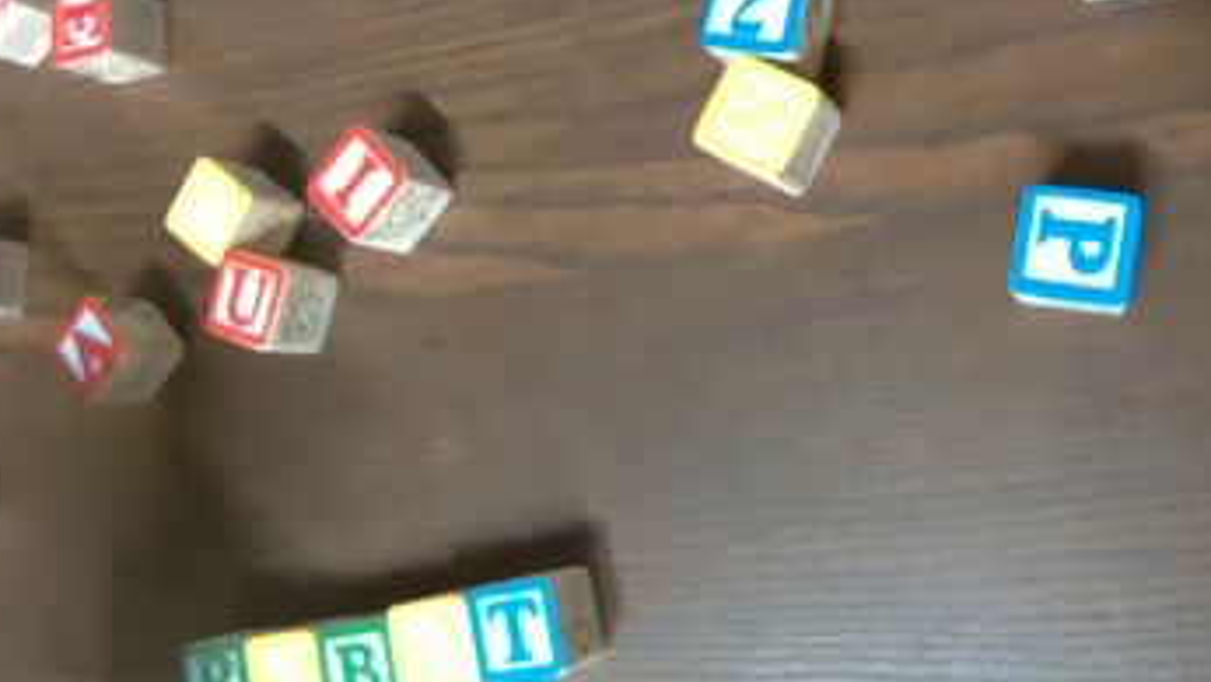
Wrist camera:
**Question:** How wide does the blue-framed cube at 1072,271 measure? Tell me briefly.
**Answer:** Approximately 3.0 cm.

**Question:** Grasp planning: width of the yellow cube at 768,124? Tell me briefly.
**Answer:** Around 3.8 cm, I'd say.

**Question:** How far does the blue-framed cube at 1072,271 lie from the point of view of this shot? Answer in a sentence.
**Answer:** It's about 29.6 cm away.

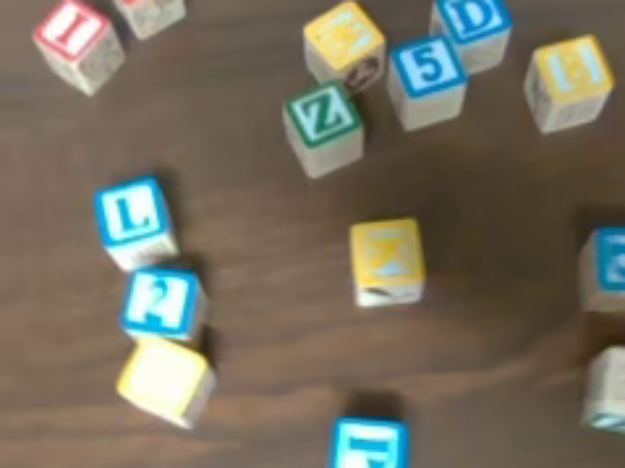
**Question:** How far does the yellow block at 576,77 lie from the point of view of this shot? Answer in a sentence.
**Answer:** It's about 40.4 cm away.

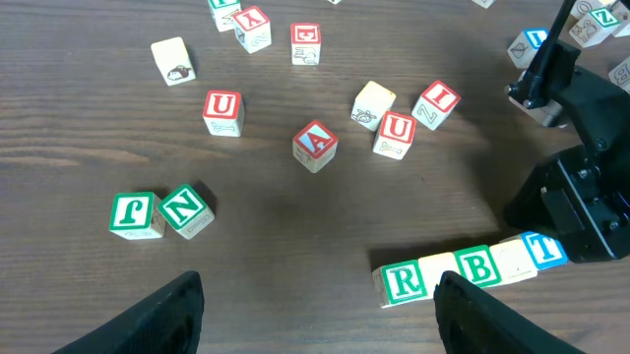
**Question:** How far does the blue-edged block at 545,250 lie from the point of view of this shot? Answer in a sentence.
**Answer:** It's about 25.3 cm away.

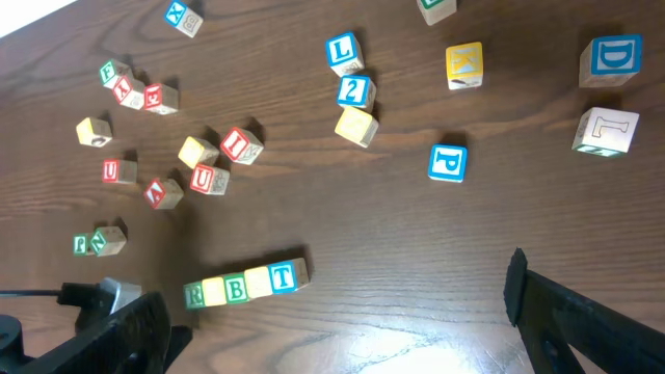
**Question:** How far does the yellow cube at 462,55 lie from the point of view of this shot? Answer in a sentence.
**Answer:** It's about 29.9 cm away.

